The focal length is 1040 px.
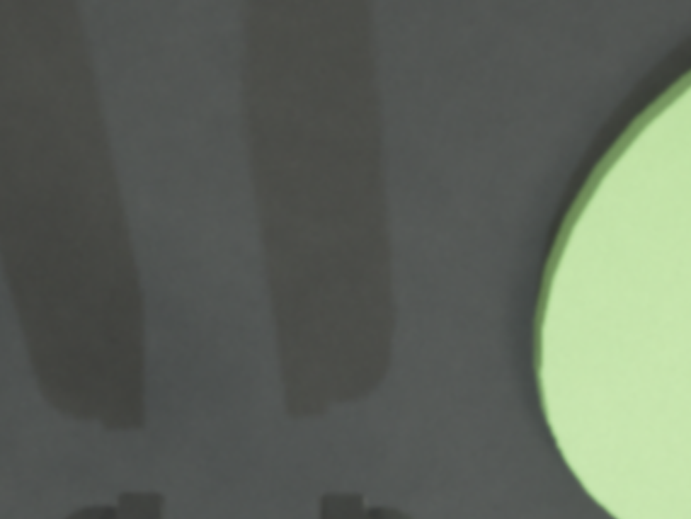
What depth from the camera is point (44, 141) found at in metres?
0.136

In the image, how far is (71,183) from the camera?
138 millimetres

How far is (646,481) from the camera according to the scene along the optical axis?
16.6 cm

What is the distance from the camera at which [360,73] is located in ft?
0.451

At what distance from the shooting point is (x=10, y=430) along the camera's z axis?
152 millimetres

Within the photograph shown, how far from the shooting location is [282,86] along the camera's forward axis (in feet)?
0.449

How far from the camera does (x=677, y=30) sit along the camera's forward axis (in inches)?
5.55

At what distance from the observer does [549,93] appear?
14.2cm
